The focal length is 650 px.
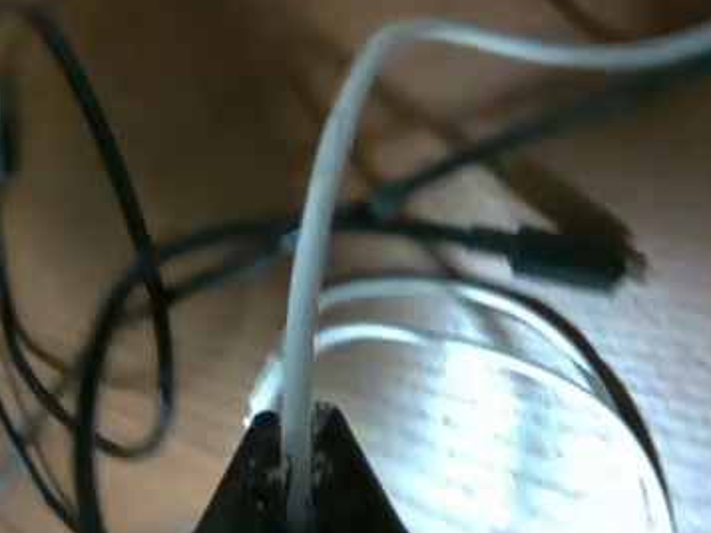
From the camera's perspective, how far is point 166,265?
0.631ft

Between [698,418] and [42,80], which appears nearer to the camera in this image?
[698,418]

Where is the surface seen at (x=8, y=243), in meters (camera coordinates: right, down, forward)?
(-0.126, -0.008, 0.221)

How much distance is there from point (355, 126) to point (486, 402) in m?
0.073

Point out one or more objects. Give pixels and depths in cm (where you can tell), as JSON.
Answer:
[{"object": "small plug", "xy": [570, 257], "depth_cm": 14.1}, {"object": "white cable", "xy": [335, 164]}]

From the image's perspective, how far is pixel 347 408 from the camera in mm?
177

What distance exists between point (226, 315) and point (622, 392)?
0.104 m

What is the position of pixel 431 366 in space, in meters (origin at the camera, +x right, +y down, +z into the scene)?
(0.018, 0.025, 0.164)

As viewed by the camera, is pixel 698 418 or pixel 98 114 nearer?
pixel 698 418

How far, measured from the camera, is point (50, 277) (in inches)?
8.49

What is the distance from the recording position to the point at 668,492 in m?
0.148

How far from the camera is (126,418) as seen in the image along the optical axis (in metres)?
0.215

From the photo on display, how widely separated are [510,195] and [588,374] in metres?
0.043

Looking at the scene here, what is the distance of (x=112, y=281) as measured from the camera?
203 mm

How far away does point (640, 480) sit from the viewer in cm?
15.0

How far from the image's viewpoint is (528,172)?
0.144 m

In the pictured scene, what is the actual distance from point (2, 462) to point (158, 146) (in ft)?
0.525

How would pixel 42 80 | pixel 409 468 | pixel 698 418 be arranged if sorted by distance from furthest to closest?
pixel 42 80
pixel 409 468
pixel 698 418
